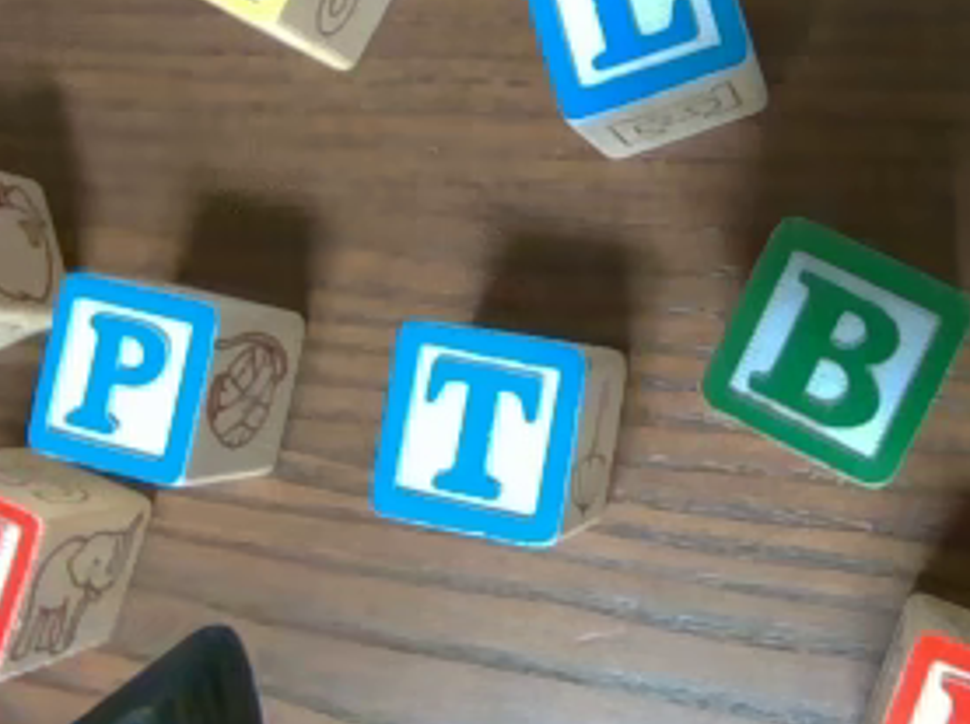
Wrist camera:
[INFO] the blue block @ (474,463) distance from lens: 17.0 cm
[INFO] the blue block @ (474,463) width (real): 3.0 cm
